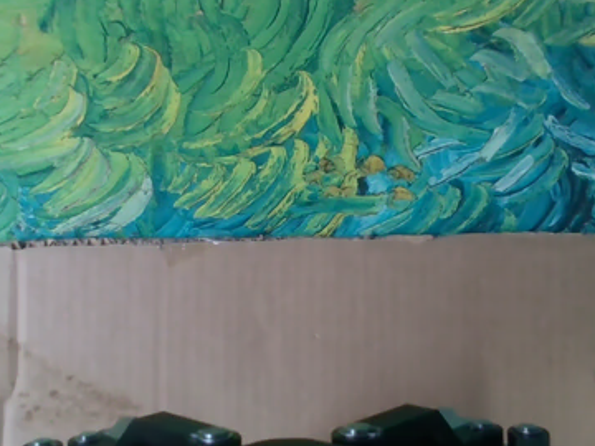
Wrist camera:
Give the depth of the surface at (498, 275) relative to the camera.
a. 176.8 centimetres
b. 20.8 centimetres
c. 42.4 centimetres
d. 86.6 centimetres
c.
From where this photo was taken, how far away is the surface at (309, 270)?
a. 42.2 centimetres
b. 27.3 centimetres
a.
Is the separation between the surface at (0, 342) and the camera under 70 centimetres?
a. Yes
b. No
a.
Say whether the surface at (491, 157) is located less than 24 centimetres from the camera that shot this.
a. Yes
b. No
b.
